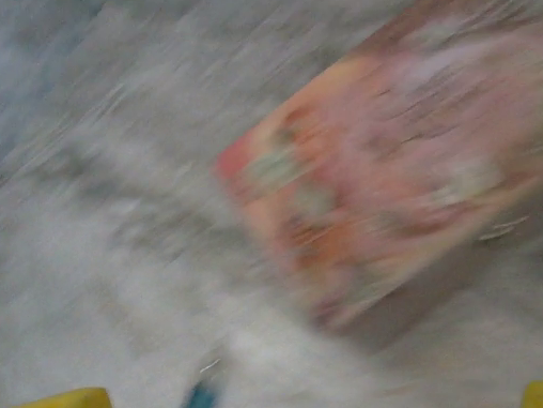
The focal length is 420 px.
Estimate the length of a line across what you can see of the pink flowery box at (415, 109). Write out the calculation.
Actual span ≈ 18.3 cm
Opposite edges: (364, 42), (512, 234)
Span in the image = √((512 − 364)² + (234 − 42)²) = 242 px
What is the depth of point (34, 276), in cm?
48.1
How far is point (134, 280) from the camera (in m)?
0.422
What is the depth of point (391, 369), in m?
0.296
